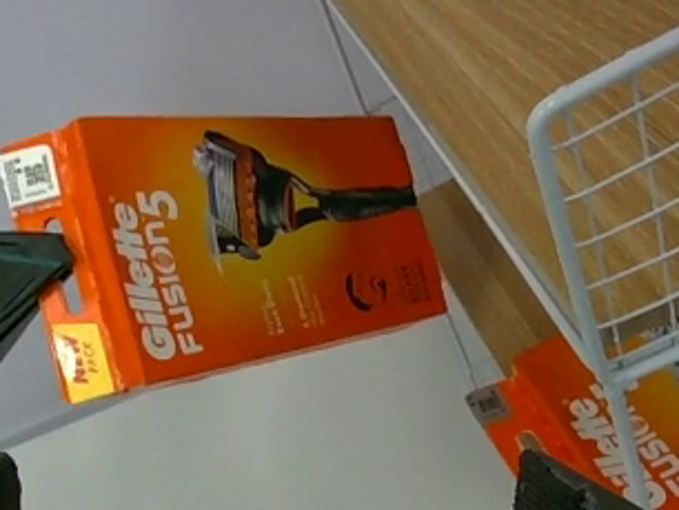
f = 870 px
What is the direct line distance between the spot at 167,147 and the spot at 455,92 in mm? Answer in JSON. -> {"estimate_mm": 105}
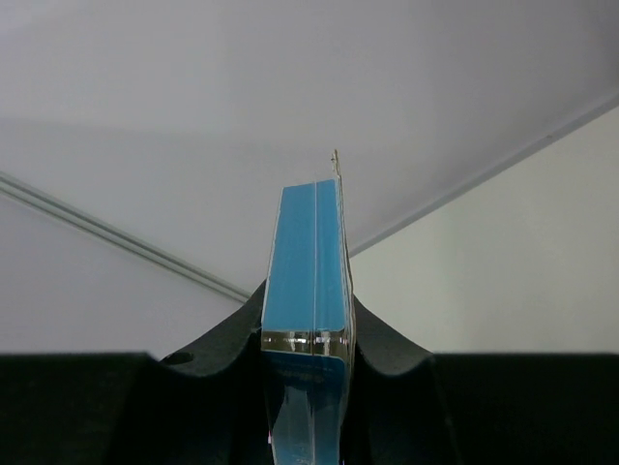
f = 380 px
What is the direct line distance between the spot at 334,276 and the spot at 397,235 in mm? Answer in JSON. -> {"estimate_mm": 652}
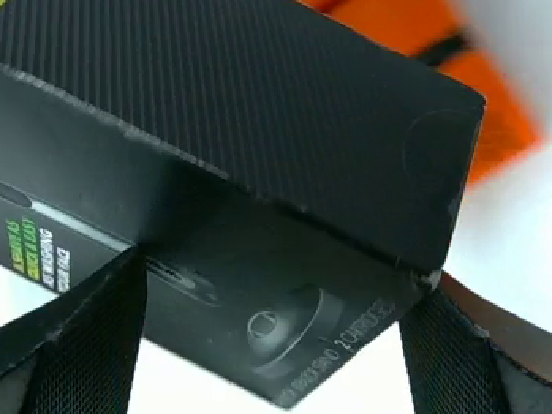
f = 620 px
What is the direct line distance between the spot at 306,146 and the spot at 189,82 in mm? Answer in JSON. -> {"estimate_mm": 25}
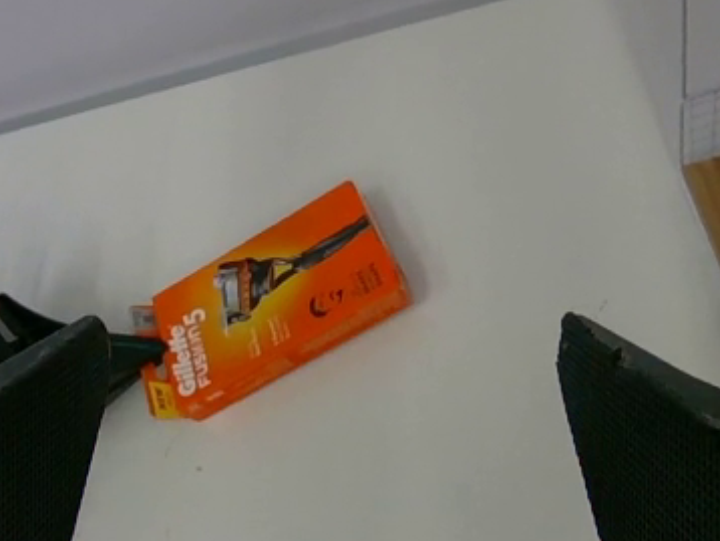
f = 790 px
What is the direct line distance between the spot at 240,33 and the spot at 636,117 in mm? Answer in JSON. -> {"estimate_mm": 359}
